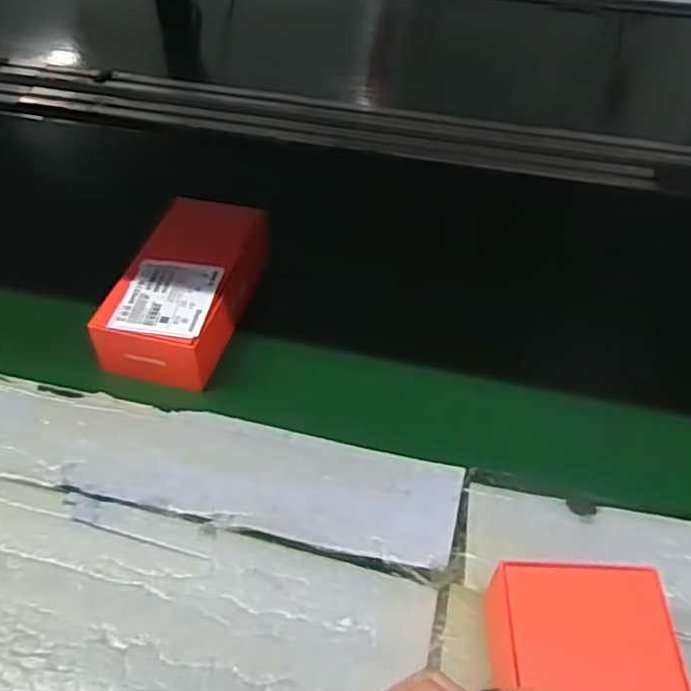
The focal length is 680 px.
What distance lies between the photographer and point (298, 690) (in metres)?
0.40

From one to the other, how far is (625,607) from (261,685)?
0.22 m

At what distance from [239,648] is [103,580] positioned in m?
0.10

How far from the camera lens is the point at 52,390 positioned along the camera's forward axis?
1.800 ft

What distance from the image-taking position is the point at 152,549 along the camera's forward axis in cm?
45.6

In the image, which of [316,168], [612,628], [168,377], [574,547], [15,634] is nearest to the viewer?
[612,628]

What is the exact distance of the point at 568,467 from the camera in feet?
2.74

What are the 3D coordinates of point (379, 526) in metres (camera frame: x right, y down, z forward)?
(0.023, 0.126, 0.472)

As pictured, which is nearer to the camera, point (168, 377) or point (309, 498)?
point (309, 498)

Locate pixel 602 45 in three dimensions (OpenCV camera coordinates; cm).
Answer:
(47.8, -56.0, 127.7)

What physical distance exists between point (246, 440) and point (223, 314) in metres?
0.11

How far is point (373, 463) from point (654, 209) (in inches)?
20.32

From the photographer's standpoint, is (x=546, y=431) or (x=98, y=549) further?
(x=546, y=431)

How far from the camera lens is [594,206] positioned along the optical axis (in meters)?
0.83

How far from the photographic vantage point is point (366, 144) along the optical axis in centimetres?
81.6

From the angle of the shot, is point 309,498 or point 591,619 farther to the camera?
point 309,498

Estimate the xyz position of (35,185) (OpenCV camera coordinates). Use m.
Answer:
(-0.425, -0.219, 0.922)

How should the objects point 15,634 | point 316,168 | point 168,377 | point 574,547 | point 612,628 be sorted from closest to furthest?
point 612,628
point 15,634
point 574,547
point 168,377
point 316,168

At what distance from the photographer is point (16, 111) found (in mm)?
876

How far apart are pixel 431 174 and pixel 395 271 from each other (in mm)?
127

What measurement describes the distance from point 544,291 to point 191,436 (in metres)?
0.54

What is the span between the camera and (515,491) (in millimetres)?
498

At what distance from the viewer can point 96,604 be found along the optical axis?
0.43 m
